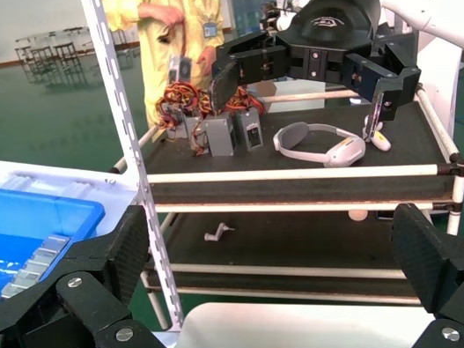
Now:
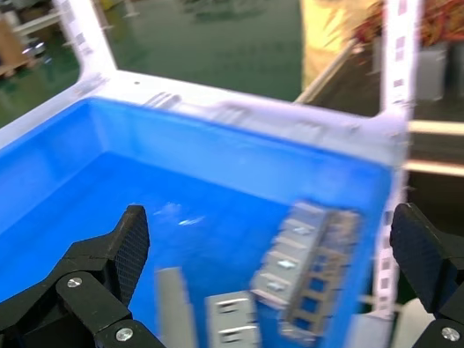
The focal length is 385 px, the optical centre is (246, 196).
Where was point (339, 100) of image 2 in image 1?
[157, 162]
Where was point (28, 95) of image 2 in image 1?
out of view
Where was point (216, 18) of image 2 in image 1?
[66, 89]
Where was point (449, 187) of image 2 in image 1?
[262, 223]
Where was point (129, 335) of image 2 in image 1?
on the gripper
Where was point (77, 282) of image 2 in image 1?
on the gripper
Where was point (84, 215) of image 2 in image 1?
out of view
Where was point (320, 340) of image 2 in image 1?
hidden
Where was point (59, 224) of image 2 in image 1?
out of view
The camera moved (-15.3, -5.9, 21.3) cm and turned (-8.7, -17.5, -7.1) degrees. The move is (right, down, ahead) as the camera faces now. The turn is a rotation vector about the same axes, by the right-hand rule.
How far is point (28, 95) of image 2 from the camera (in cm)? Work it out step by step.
Match in image 1: out of view, so can't triangulate
Depth ≈ 407.8 cm
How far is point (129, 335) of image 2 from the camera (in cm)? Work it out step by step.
Match in image 1: it moves with the camera, so can't triangulate
Depth ≈ 8.5 cm
